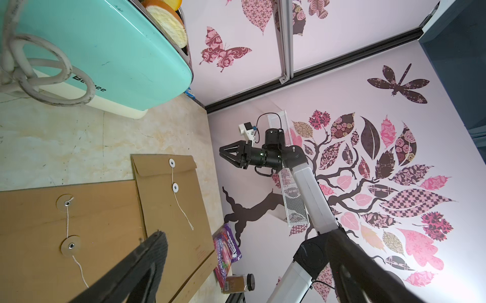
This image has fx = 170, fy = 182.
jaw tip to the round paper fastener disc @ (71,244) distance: 29 cm
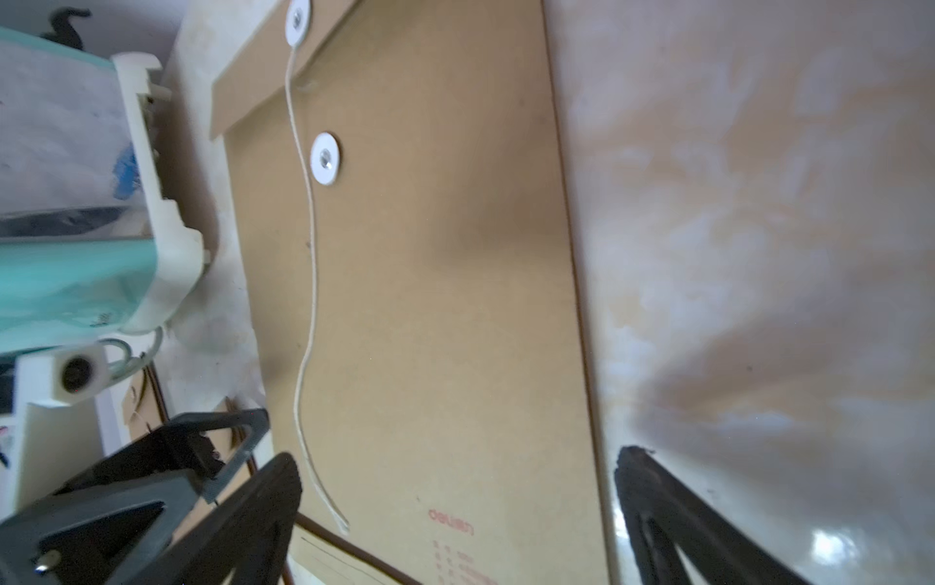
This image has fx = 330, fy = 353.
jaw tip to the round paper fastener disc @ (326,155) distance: 15 cm
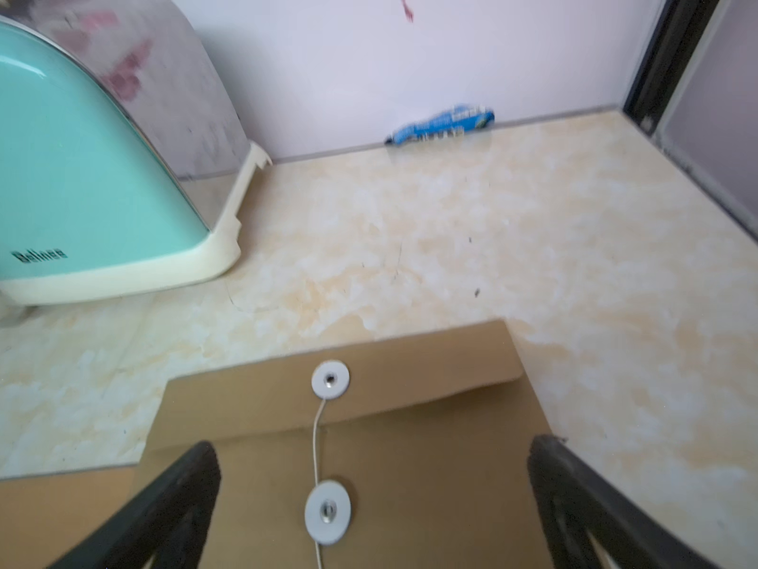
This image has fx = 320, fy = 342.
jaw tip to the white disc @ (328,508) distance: 9 cm
